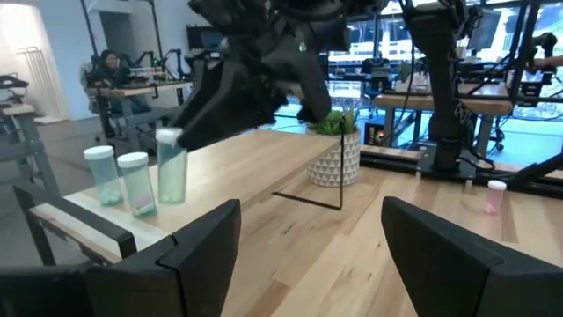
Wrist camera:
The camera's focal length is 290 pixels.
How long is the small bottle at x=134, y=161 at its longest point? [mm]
It measures roughly 63 mm.
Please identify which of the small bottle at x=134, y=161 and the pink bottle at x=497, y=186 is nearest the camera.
The small bottle is closest.
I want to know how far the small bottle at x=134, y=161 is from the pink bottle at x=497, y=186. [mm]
Around 599 mm, point to point.
